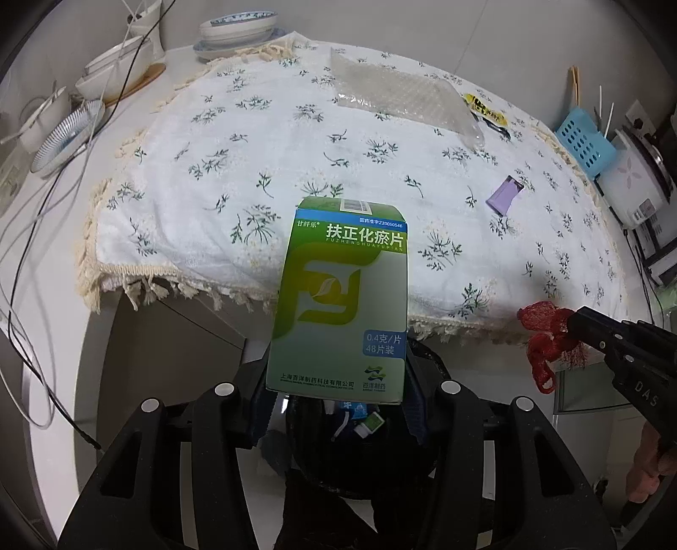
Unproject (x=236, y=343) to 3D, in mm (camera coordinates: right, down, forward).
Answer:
(-315, 207, 768)

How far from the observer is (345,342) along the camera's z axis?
0.086 metres

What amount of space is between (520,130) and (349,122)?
38.9cm

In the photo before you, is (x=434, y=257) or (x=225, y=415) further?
(x=434, y=257)

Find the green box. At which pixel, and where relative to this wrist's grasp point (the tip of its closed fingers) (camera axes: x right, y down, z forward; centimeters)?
(339, 296), offset (0.2, -2.8, -3.9)

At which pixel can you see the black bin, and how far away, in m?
(359,456), 0.421 m

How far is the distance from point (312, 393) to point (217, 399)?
0.103ft

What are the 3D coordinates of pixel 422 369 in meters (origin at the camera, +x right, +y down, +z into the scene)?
(0.031, 0.032, 0.085)

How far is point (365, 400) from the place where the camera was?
0.260 feet

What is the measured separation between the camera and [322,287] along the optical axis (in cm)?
9.3

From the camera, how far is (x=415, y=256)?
0.207 meters

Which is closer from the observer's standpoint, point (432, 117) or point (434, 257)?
point (434, 257)

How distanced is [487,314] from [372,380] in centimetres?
18.0

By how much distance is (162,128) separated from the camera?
0.232 meters

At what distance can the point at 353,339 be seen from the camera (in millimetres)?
87

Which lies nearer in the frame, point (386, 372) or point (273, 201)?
point (386, 372)

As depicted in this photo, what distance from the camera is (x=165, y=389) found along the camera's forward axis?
330mm

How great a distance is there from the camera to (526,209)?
0.263 meters

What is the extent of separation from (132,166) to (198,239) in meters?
0.149
